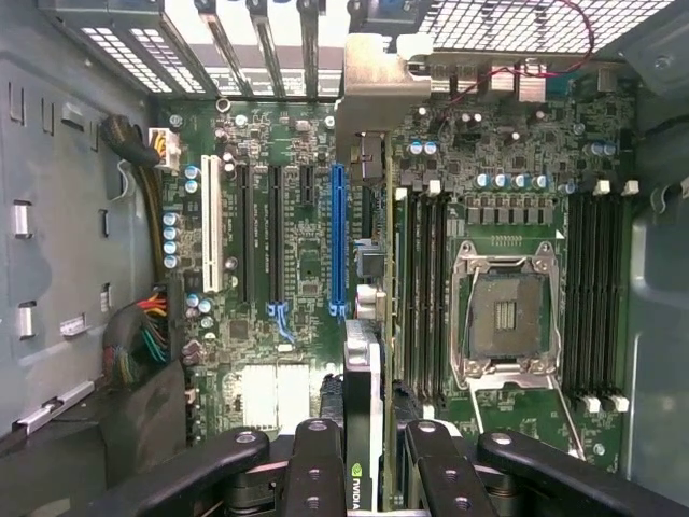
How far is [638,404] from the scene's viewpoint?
0.956 feet

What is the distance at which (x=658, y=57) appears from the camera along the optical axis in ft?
0.730

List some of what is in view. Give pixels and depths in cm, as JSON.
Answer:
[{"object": "gpu", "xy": [363, 377], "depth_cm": 13.3}, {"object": "expansion openings", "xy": [270, 32], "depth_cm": 18.6}, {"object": "green motherboard", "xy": [303, 248], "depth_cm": 28.3}]

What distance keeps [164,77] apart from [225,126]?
4.9cm

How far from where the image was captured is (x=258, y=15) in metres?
0.171

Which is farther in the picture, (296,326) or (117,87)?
(296,326)

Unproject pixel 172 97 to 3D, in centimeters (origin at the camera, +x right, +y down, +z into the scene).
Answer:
(-10.8, -10.5, 26.6)

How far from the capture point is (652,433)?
280 mm

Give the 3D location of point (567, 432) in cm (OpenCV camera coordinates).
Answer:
(16.2, 12.2, 30.2)

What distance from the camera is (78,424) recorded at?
165mm

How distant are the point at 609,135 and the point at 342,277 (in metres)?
0.210

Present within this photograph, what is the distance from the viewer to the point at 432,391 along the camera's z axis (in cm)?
29.2

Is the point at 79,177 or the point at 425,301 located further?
the point at 425,301

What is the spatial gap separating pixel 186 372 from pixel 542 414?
9.84 inches

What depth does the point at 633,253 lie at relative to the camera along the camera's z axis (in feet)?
0.974

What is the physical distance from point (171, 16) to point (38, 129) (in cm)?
7.0

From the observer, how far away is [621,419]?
0.304 metres

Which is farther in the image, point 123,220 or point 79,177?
point 123,220
